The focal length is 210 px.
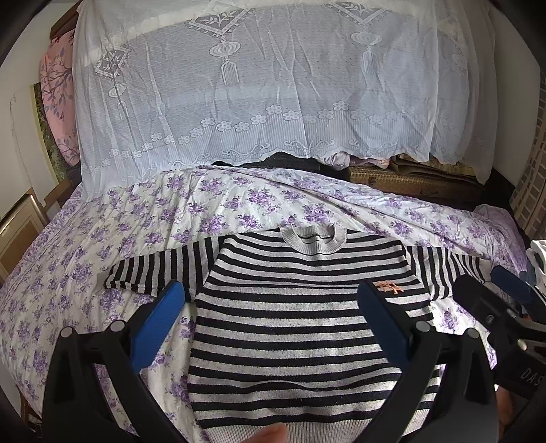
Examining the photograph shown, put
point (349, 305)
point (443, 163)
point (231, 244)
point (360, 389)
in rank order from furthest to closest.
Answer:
1. point (443, 163)
2. point (231, 244)
3. point (349, 305)
4. point (360, 389)

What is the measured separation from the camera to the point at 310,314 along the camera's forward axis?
0.31 m

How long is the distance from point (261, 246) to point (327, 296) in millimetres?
182

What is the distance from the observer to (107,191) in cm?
64.8

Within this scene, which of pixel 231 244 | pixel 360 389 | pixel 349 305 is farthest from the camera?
pixel 231 244

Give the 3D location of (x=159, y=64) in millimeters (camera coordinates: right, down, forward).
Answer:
(-383, -548, 486)

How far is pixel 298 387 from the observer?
20.8 cm

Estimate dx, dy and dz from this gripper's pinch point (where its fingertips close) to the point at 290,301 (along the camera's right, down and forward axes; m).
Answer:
(0.033, 0.092, 0.193)

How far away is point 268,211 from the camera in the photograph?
21.15 inches

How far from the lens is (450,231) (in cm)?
41.9

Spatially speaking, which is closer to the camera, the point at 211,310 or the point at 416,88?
the point at 211,310

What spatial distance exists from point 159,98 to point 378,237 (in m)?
0.82

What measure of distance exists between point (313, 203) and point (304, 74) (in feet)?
1.37

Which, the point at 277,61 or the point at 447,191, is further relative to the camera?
the point at 447,191

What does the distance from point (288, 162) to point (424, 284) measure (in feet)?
1.93

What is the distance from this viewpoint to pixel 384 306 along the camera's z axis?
7.9cm

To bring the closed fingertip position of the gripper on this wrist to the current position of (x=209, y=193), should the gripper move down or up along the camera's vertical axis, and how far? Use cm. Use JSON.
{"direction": "up", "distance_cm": 12.2}

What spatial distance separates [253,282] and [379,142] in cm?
59.5

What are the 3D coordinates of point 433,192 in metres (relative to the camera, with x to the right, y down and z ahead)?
(0.661, -0.128, 0.650)

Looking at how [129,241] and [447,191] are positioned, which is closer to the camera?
[129,241]

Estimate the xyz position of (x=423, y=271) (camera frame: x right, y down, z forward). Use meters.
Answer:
(0.338, 0.105, 0.364)

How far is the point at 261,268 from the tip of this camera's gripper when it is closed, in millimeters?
274

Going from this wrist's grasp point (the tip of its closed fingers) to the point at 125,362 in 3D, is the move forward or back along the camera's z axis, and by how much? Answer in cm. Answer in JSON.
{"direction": "back", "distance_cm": 8.4}

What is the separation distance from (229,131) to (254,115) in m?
0.11

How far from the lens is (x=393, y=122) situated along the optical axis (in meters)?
0.54

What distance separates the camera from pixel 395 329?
6.5cm

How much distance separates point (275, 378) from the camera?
9.42 inches
